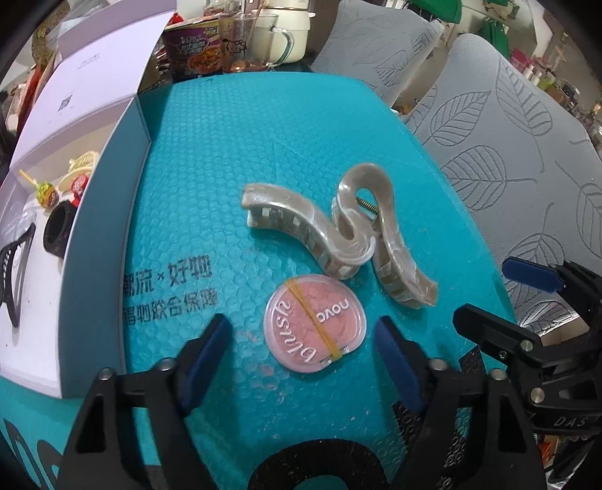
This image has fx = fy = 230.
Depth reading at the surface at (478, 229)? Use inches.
Roughly 6.6 in
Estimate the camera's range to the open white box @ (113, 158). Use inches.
Roughly 4.2 in
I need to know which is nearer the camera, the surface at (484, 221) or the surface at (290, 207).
The surface at (290, 207)
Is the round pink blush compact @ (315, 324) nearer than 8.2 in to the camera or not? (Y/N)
Y
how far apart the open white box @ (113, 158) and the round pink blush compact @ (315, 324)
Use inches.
Roughly 6.6 in
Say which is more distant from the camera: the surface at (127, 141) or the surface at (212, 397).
The surface at (127, 141)
